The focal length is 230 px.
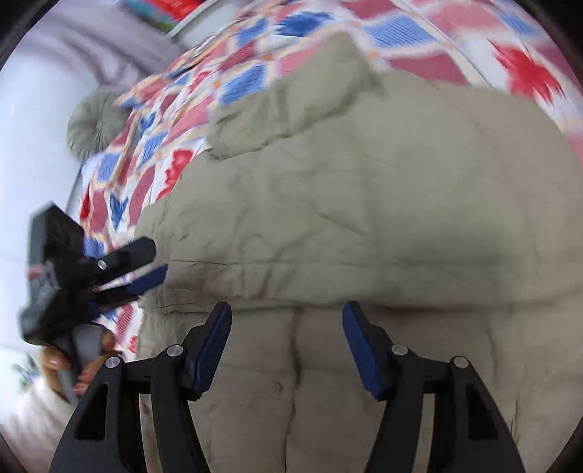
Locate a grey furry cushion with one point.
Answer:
(95, 122)

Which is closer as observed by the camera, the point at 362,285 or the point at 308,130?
the point at 362,285

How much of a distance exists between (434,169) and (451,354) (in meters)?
0.128

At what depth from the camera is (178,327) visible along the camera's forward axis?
0.236 metres

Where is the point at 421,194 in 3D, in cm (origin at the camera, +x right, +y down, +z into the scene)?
(9.3, -3.2, 14.3)

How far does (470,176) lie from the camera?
4.79 inches

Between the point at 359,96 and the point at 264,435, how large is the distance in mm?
317

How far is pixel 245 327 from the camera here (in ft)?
0.626

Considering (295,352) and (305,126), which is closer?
(295,352)

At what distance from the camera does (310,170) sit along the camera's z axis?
0.610ft

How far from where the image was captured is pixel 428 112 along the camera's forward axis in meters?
0.145

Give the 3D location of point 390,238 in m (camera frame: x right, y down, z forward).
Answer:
(0.066, 0.001, 0.142)

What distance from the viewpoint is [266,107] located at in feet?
0.754

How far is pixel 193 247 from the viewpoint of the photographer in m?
0.237

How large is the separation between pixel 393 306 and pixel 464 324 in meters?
0.052

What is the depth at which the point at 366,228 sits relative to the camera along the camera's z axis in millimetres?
151

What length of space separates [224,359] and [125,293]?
0.123 meters

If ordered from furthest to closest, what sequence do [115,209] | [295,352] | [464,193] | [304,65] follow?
1. [115,209]
2. [304,65]
3. [295,352]
4. [464,193]
